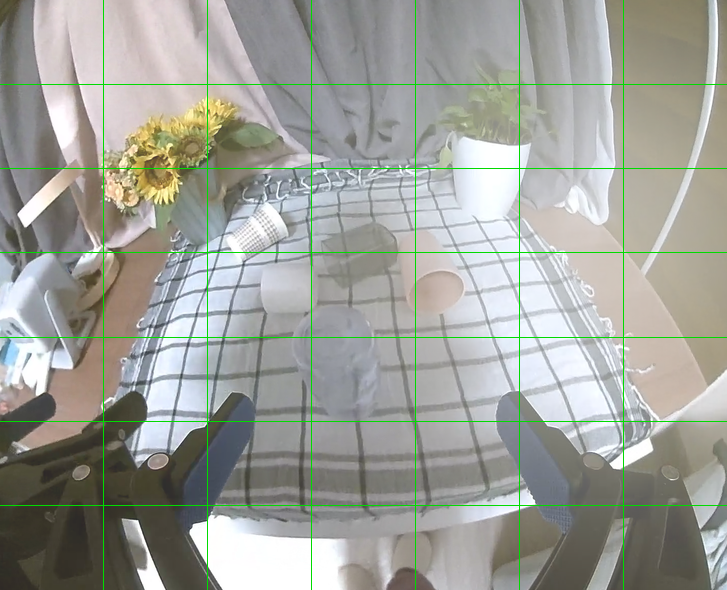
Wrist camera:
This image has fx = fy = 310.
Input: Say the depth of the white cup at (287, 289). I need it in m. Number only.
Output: 0.382
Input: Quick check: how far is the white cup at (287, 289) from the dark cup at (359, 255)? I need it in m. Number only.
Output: 0.105
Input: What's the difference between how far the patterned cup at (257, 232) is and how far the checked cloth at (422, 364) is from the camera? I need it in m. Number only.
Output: 0.140
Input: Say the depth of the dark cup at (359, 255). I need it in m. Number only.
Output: 0.418
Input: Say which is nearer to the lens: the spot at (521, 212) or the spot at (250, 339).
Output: spot at (250, 339)
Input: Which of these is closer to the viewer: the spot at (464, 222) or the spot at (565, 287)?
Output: spot at (565, 287)
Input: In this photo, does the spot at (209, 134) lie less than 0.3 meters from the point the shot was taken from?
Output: No.
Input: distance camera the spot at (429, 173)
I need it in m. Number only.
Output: 0.637
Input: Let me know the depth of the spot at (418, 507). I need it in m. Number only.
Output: 0.252
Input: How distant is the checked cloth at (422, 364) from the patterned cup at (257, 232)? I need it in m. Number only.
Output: 0.333
